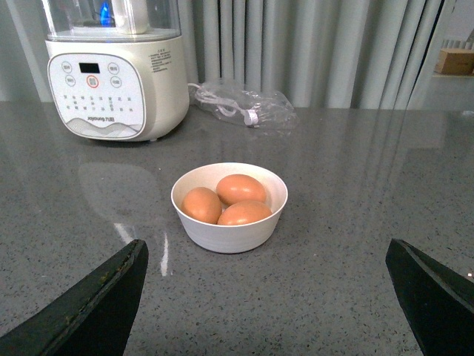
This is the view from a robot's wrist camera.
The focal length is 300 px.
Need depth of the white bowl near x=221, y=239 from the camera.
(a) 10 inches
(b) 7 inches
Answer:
a
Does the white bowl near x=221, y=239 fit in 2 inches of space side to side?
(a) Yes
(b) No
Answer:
b
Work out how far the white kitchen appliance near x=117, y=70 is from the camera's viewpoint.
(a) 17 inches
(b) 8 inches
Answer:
a
